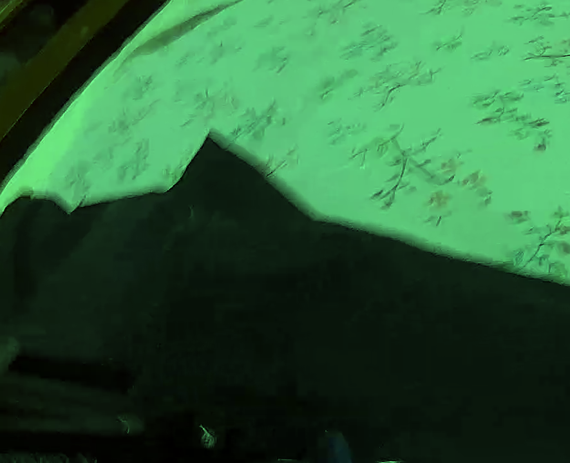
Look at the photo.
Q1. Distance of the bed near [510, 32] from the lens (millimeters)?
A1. 287 millimeters.

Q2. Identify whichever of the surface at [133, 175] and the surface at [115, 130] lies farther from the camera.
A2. The surface at [115, 130].

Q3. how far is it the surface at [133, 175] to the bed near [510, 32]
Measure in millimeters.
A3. 315 millimeters.

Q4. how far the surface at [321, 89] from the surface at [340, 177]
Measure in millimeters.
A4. 98 millimeters.

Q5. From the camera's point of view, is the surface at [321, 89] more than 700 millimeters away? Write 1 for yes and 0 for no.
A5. 0

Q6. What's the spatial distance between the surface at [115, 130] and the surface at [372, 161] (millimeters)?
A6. 302 millimeters.

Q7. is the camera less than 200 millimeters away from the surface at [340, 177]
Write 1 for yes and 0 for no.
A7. 0

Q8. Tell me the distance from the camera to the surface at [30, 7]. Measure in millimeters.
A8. 803 millimeters.

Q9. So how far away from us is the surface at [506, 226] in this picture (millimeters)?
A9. 205 millimeters.

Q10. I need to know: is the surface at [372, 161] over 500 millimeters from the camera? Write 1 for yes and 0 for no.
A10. 0

